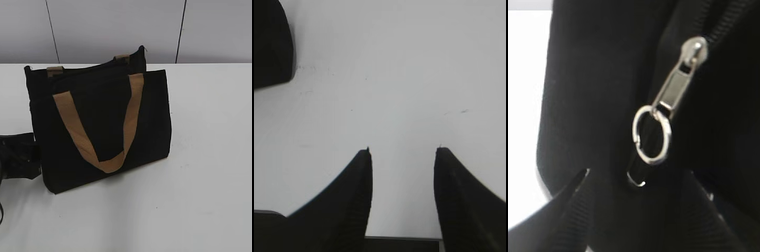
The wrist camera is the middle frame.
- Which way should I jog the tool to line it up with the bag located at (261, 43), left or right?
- left
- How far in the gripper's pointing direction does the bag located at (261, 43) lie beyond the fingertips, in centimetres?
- 24.5 cm
